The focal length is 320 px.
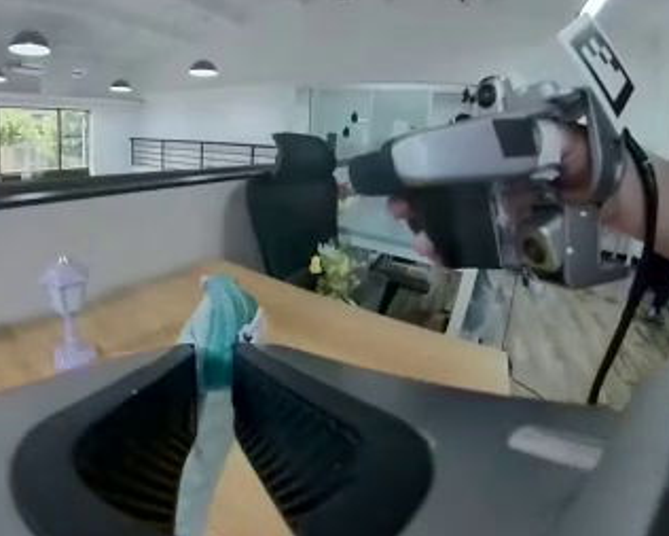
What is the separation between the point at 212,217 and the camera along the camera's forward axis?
912mm

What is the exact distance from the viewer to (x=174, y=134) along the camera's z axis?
578.7 cm

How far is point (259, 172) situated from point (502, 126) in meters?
0.964

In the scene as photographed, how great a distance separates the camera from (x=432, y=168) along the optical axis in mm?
158

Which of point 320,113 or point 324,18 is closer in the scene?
point 324,18

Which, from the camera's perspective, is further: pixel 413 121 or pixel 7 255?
pixel 413 121

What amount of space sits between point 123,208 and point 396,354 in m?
0.664

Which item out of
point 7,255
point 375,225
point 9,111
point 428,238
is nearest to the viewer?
point 428,238

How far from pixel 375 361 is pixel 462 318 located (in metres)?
0.929

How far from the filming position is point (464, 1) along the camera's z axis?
4087mm

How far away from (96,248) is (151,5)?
19.650 feet

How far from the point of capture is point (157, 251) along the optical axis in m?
0.746

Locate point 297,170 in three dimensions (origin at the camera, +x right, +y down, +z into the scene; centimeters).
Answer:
(-11.7, -33.1, 107.3)

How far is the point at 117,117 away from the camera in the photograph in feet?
16.194

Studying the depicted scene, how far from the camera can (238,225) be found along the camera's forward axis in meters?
1.036

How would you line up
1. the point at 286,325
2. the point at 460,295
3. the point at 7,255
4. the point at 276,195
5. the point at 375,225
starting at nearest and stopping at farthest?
the point at 7,255 < the point at 286,325 < the point at 276,195 < the point at 460,295 < the point at 375,225

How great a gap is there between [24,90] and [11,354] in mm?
7011

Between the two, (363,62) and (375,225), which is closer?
(375,225)

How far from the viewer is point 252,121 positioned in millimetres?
5673

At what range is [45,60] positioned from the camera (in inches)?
136.60

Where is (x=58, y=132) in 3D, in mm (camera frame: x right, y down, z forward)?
(-5273, -2526, 4288)

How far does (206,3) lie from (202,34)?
1.323 metres

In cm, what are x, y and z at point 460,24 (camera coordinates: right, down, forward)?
(229.1, -363.6, 436.7)
